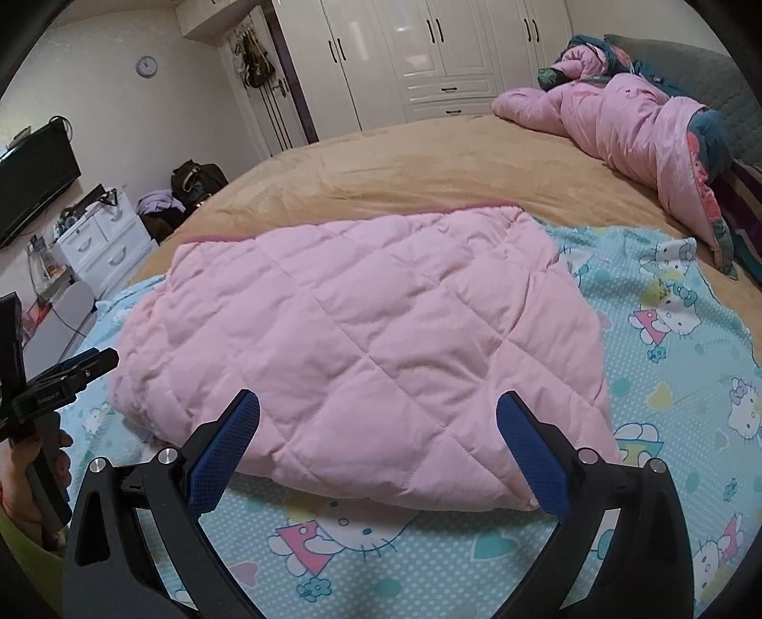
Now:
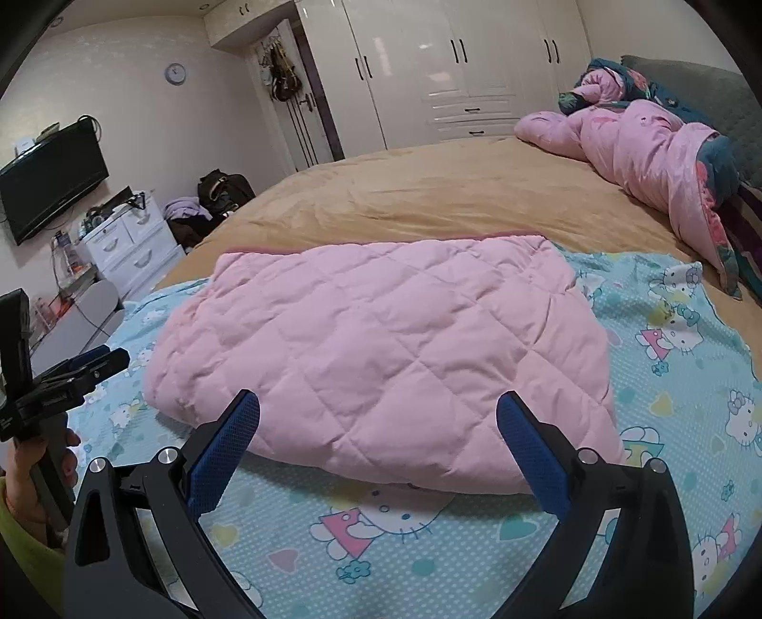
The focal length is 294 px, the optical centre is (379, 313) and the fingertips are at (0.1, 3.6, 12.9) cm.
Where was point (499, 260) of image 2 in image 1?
[469, 234]
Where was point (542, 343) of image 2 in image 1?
[520, 330]
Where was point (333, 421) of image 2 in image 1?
[273, 429]
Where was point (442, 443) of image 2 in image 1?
[394, 458]
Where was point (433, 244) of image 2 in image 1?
[394, 219]
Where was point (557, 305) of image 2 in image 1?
[537, 285]
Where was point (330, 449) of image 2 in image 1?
[272, 461]
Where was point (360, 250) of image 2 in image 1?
[314, 231]
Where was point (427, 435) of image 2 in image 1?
[377, 448]
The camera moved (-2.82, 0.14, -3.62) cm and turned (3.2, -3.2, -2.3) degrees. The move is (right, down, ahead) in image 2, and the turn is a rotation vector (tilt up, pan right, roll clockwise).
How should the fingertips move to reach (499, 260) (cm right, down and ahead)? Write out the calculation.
Match in image 1: (469, 234)
Lens distortion: too large to triangulate
Depth by eye: about 29.5 cm
Right of the camera: about 13.0 cm
Down from the camera: about -5.7 cm
Offset = (right, down, depth) - fingertips = (13.0, -5.7, 29.5) - (0.1, 3.6, 12.9) = (12.9, -9.3, 16.6) cm
Is that point where the fingertips would close? no
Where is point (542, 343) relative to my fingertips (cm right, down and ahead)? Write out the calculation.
Match in image 1: (520, 330)
Lens distortion: too large to triangulate
Depth by eye: about 20.7 cm
Right of the camera: about 13.1 cm
Down from the camera: about 2.4 cm
Offset = (right, down, depth) - fingertips = (13.1, 2.4, 20.7) - (0.1, 3.6, 12.9) = (13.0, -1.2, 7.8) cm
Is that point where the fingertips would close? no
